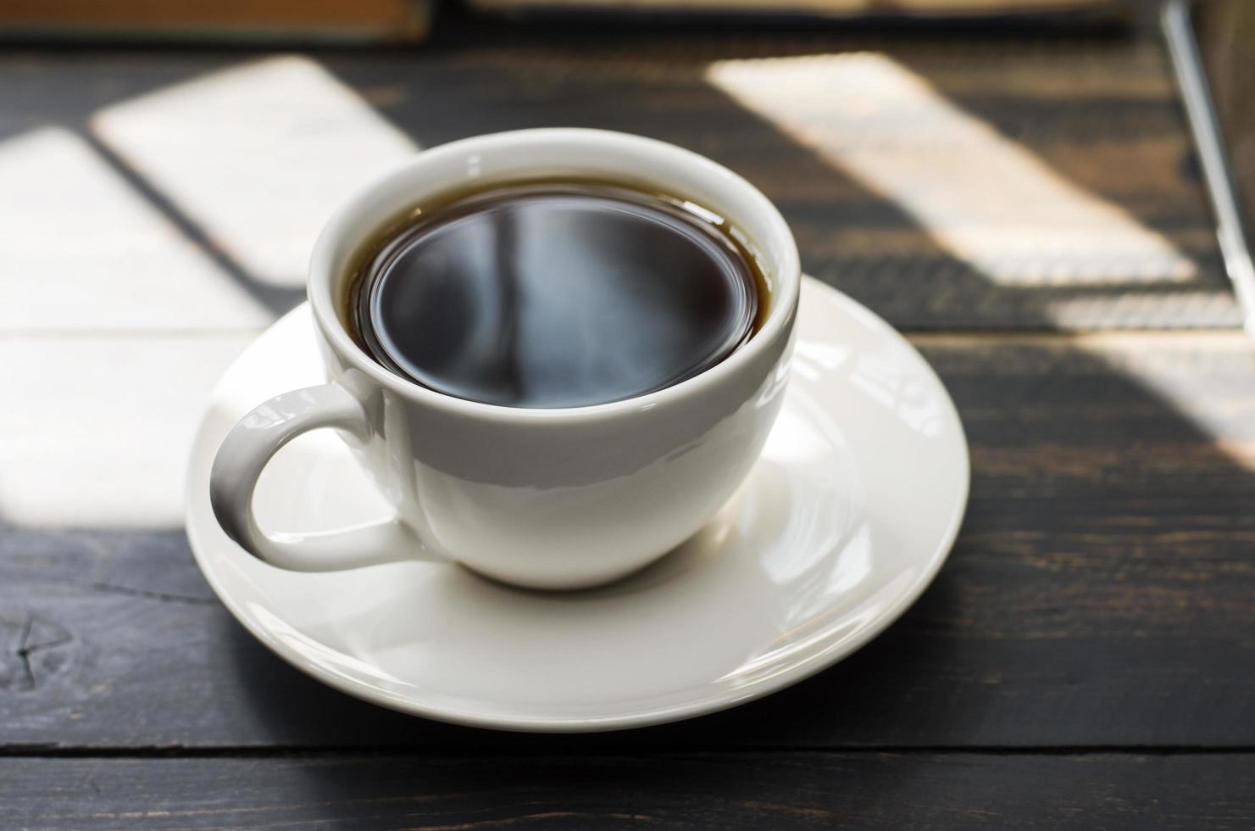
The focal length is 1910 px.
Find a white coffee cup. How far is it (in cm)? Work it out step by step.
Position in the image: (521, 454)
Edges: (219, 520), (797, 299)
Size in pixels = sqrt((797 - 219)^2 + (520 - 299)^2) = 619 px
Real size ≈ 10.9 cm
Distance from the camera = focal length * real size / size in pixels = 1910 * 10.9 / 619 = 33.6 cm
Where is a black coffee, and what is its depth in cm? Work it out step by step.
Position in the image: (555, 297)
Edges: (347, 303), (762, 289)
Size in pixels = sqrt((762 - 347)^2 + (303 - 289)^2) = 415 px
Real size ≈ 8.3 cm
Distance from the camera = focal length * real size / size in pixels = 1910 * 8.3 / 415 = 38.2 cm
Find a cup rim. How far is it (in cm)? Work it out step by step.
Position in the image: (563, 413)
Edges: (308, 285), (801, 274)
Size in pixels = sqrt((801 - 308)^2 + (285 - 274)^2) = 493 px
Real size ≈ 9.0 cm
Distance from the camera = focal length * real size / size in pixels = 1910 * 9.0 / 493 = 34.9 cm
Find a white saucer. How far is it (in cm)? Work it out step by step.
Position in the image: (639, 629)
Edges: (231, 610), (965, 504)
Size in pixels = sqrt((965 - 231)^2 + (610 - 504)^2) = 742 px
Real size ≈ 13.8 cm
Distance from the camera = focal length * real size / size in pixels = 1910 * 13.8 / 742 = 35.5 cm
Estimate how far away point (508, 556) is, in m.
0.34
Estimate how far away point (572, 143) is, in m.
0.40
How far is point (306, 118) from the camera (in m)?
0.54
